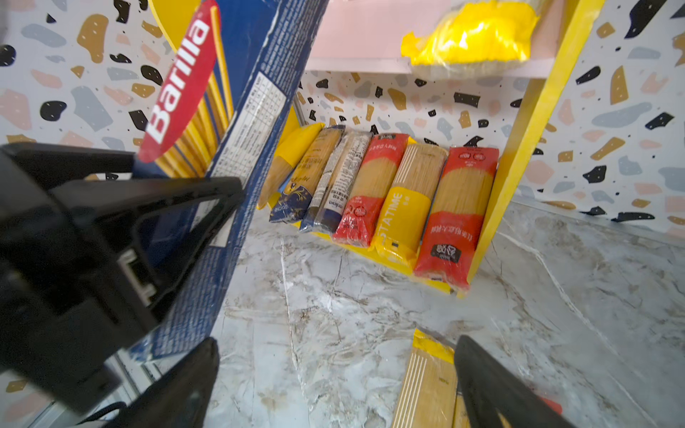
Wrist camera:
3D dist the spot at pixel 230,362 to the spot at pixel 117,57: 605 mm
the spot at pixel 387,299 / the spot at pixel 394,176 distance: 238 mm
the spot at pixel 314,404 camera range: 418 mm
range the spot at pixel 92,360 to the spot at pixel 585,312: 626 mm
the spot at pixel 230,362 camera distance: 489 mm
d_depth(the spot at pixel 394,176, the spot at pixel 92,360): 396 mm
